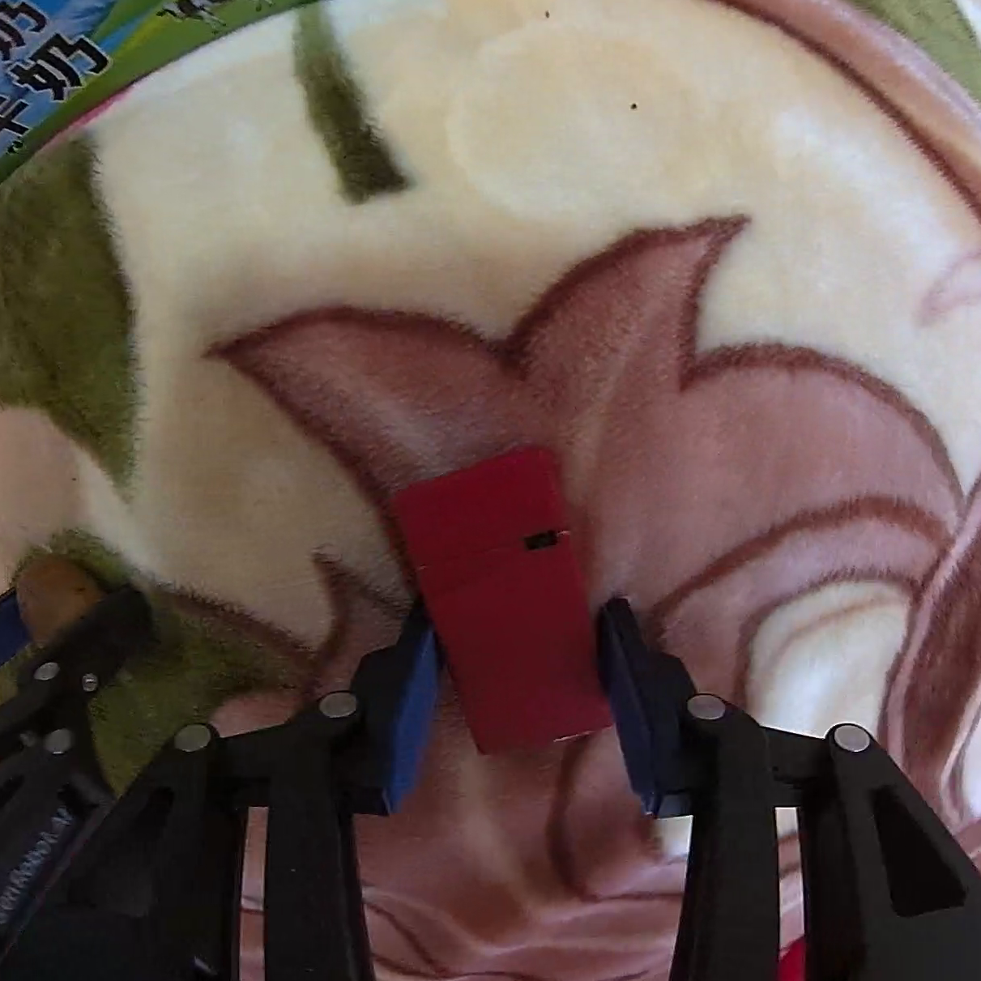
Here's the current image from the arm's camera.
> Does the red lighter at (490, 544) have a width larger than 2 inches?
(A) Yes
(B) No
B
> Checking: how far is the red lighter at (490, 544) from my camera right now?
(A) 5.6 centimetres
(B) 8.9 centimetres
B
